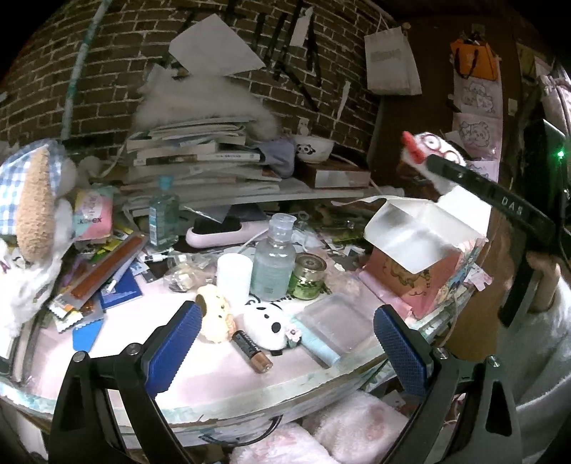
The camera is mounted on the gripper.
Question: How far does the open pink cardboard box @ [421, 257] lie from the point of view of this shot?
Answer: 22.4 centimetres.

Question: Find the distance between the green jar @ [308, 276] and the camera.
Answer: 26.9 centimetres.

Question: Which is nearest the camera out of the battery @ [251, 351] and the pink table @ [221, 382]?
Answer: The pink table.

